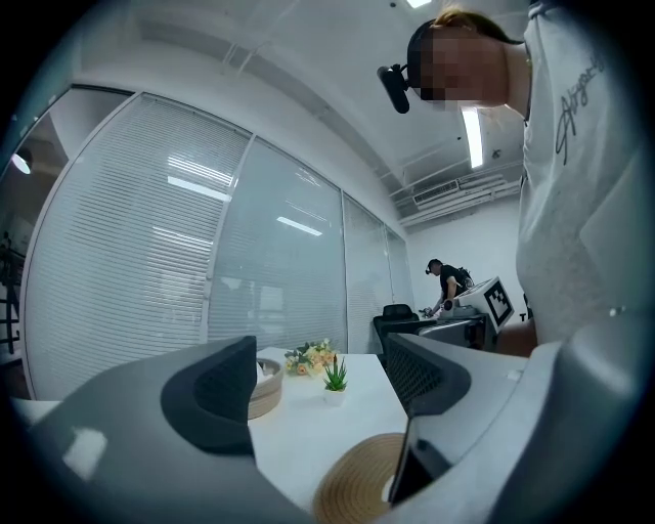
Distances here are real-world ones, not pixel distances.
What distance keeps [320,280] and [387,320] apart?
3.000 ft

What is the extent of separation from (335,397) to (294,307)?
0.730 meters

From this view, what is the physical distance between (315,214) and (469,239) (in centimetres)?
316.8

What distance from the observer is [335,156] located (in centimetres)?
181.4

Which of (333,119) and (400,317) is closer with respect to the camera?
(400,317)

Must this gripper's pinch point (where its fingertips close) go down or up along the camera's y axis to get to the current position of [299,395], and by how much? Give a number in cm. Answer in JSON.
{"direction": "down", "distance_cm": 31.3}

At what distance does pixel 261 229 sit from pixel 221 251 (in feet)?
0.951

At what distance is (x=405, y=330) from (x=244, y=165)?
127.8 centimetres

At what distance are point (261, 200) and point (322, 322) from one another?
100.1 centimetres

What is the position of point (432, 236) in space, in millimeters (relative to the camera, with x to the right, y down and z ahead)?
(2289, -542, 2957)

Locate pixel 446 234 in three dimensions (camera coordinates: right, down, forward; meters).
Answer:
(2.533, -0.572, 2.769)

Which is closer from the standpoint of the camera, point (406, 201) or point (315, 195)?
point (315, 195)

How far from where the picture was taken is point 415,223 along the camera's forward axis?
9.937 ft

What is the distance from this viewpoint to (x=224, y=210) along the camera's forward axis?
78.0 cm

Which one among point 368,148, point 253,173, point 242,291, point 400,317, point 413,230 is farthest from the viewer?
point 413,230

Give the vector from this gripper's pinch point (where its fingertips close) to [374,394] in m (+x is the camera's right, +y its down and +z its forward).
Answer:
(0.122, 0.315, 0.229)

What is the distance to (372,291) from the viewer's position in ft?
5.651

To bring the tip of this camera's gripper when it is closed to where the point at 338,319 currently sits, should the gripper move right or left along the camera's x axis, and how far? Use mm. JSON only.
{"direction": "right", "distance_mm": 85}

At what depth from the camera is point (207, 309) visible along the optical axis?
0.628 meters

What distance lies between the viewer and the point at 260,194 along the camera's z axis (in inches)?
38.40

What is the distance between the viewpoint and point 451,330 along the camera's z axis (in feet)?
0.429

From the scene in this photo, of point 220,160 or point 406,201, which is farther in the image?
point 406,201

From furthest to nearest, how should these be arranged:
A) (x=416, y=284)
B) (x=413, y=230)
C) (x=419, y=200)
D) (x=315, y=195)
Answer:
(x=413, y=230)
(x=416, y=284)
(x=419, y=200)
(x=315, y=195)

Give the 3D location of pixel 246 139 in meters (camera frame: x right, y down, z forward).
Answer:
(-0.645, -0.976, 0.955)

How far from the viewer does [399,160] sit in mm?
2270

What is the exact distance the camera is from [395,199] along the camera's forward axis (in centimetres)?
325.6

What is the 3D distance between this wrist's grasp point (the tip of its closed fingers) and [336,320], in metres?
1.208
